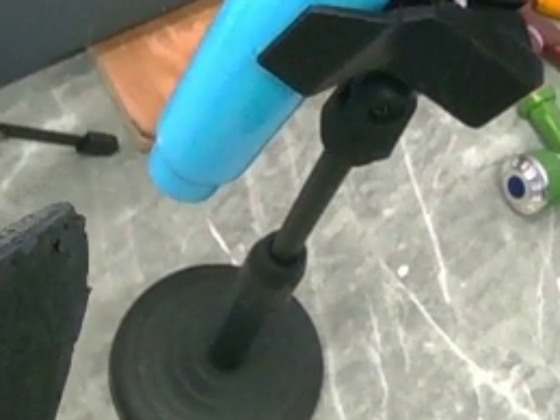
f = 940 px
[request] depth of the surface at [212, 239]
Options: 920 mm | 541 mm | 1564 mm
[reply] 541 mm
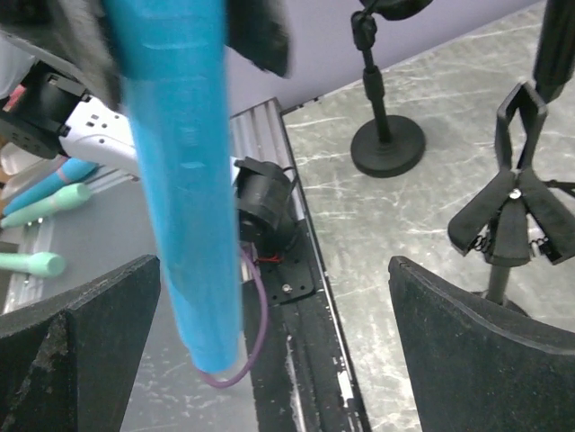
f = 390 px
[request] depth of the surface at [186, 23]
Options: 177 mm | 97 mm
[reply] 97 mm
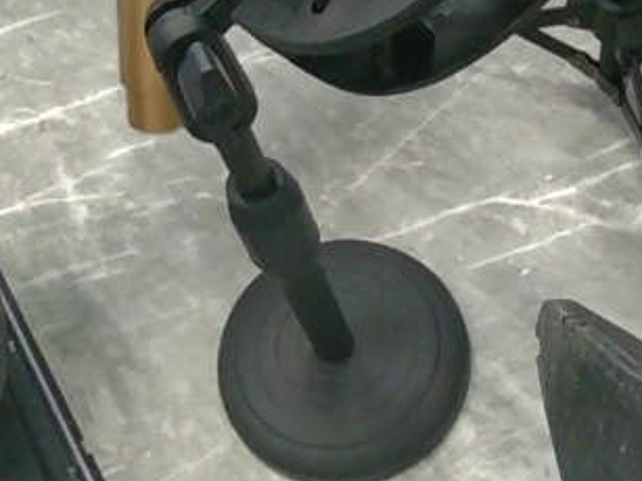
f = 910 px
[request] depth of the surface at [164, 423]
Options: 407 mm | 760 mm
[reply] 407 mm
